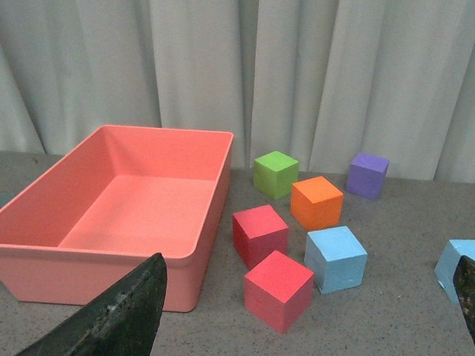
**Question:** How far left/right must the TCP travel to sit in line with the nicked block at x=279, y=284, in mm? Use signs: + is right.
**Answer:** -6

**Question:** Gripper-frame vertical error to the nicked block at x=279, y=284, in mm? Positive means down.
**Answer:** 203

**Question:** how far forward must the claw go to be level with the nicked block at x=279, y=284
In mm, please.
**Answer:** 208

